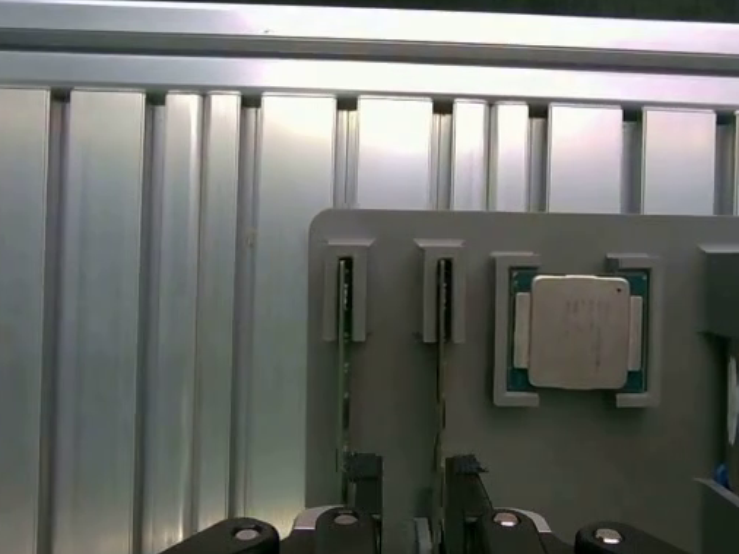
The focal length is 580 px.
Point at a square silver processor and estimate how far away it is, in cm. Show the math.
Pixel: (580, 323)
Endpoints: (578, 389), (582, 277)
Apparent size = √((582 − 578)² + (389 − 277)²) = 112 px
Real size ≈ 4.3 cm
Distance = focal length × real size / apparent size = 580 × 4.3 / 112 = 22.3 cm
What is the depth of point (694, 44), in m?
0.241
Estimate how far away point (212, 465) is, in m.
0.237
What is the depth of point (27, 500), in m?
0.235
